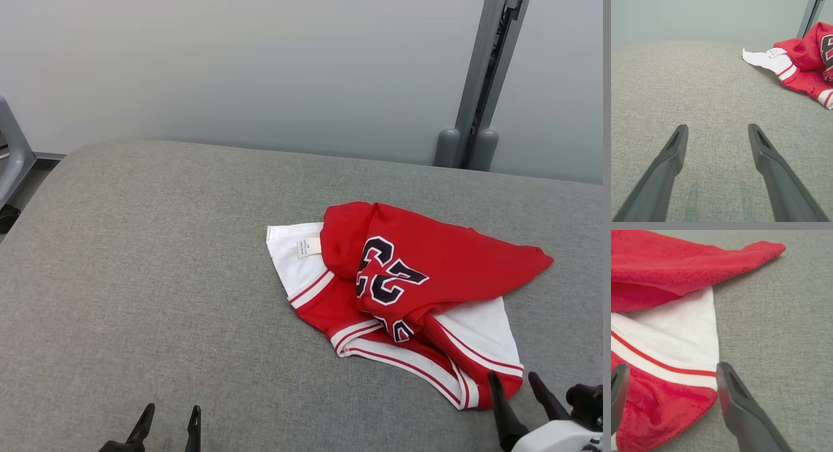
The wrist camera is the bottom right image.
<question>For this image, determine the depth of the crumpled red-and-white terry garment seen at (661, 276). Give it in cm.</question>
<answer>The depth is 16.2 centimetres.</answer>
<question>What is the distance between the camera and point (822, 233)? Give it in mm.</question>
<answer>Its depth is about 282 millimetres.</answer>
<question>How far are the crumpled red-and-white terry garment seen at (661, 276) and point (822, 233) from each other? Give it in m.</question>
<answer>Roughly 0.212 metres in a straight line.</answer>
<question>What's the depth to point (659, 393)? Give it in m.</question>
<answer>It's roughly 0.124 metres from the lens.</answer>
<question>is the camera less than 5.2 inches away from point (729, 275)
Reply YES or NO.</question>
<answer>NO</answer>
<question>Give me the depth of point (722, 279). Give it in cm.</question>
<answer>It's roughly 19.7 centimetres from the lens.</answer>
